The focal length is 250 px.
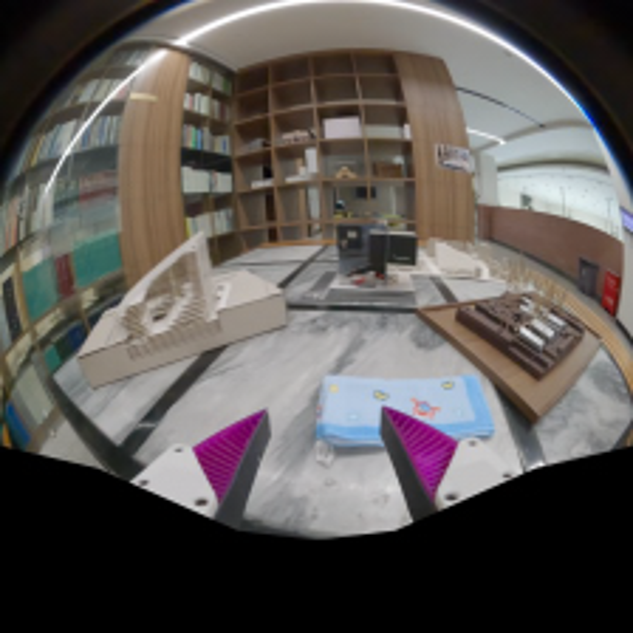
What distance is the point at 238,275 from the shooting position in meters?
0.801

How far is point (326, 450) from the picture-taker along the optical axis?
0.926 ft

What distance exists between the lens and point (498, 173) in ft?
13.273

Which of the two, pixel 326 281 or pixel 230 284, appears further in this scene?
pixel 326 281

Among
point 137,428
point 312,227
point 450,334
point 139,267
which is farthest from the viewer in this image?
point 312,227

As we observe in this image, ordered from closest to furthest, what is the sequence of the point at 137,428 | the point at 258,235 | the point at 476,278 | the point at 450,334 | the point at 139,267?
1. the point at 137,428
2. the point at 450,334
3. the point at 476,278
4. the point at 139,267
5. the point at 258,235

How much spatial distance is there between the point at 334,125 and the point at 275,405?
3.188m

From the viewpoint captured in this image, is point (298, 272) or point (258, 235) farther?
point (258, 235)

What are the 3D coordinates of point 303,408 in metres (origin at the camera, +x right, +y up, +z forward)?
(-0.020, -0.142, 0.362)

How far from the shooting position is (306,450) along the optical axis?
28.6 cm

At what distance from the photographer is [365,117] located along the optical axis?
2414 mm

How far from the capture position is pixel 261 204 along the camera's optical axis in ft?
11.319

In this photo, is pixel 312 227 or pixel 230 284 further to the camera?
pixel 312 227

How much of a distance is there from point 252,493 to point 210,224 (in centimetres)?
287.6

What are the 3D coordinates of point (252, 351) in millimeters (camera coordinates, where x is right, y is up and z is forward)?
(-139, -78, 523)

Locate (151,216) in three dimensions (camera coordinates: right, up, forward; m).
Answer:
(-1.358, 0.816, 1.558)

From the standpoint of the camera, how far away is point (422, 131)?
200.6 centimetres

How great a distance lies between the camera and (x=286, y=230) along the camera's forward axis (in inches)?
125.39

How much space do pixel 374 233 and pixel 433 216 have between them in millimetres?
2176

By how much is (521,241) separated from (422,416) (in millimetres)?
5827

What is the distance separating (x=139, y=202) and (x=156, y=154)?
0.498 metres

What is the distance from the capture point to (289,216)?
3.092 meters

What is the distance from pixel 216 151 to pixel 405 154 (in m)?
2.442
